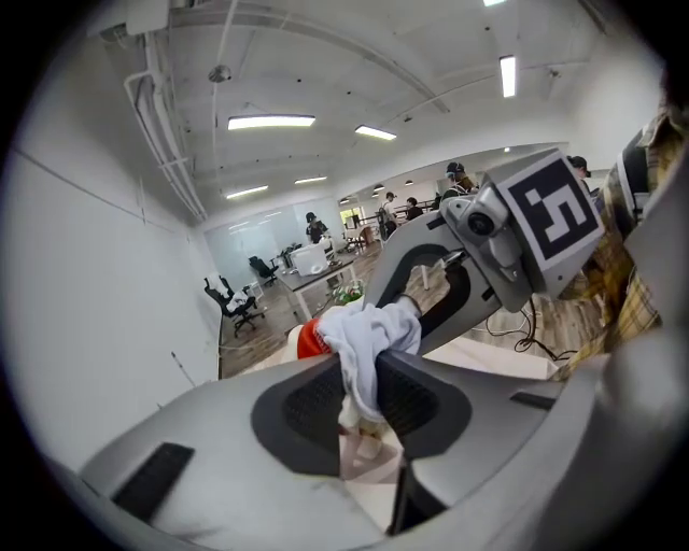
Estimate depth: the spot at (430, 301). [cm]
189.5 cm from the camera.
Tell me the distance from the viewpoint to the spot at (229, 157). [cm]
I'd say 262.5 cm.
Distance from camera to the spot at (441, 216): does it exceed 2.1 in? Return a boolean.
true
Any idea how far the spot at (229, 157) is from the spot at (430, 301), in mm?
4733 mm
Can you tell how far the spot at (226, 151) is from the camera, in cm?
235.1 cm.
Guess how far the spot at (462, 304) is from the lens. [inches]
Its depth is about 4.8 in.
